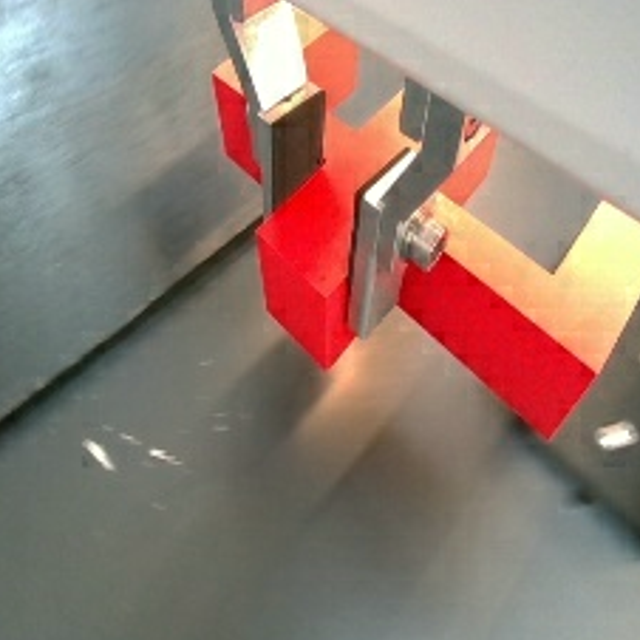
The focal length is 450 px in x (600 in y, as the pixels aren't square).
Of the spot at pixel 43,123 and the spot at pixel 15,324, the spot at pixel 15,324 is lower.
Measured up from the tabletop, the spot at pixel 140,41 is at 7.6 centimetres.
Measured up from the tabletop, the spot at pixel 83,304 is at 2.0 centimetres.
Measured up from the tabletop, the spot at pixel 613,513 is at 0.0 centimetres.
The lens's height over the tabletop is 18.9 centimetres.
